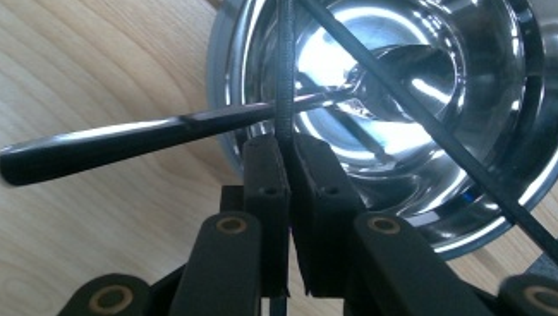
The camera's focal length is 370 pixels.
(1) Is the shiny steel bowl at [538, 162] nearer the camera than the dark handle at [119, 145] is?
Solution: Nope.
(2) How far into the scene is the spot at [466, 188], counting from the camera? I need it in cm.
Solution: It's about 16.4 cm away.
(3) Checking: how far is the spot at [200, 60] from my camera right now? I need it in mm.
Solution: Depth: 168 mm.
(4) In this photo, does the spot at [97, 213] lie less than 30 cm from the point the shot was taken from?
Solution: Yep.
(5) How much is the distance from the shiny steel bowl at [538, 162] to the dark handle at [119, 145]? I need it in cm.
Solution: ~15.4 cm
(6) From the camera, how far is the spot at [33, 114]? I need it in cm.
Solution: The depth is 16.1 cm.
